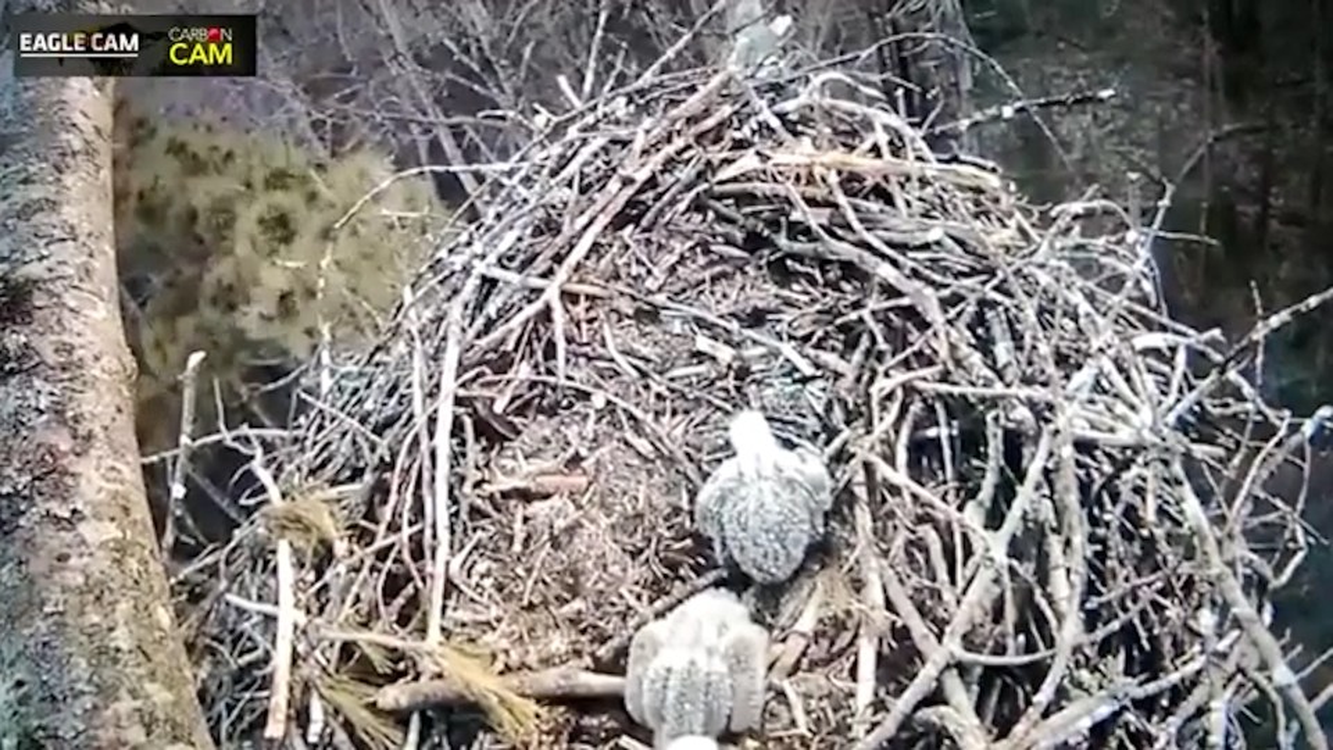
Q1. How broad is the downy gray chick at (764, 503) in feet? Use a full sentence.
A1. The physical width of the downy gray chick at (764, 503) comes out to 0.7 feet.

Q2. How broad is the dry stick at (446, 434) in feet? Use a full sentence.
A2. The physical width of the dry stick at (446, 434) comes out to 0.1 feet.

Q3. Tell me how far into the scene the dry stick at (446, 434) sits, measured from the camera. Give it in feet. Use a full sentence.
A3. The camera depth at the dry stick at (446, 434) is 13.0 feet.

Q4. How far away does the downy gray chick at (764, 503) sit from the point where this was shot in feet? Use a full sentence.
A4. The image puts the downy gray chick at (764, 503) at a depth of 12.4 feet.

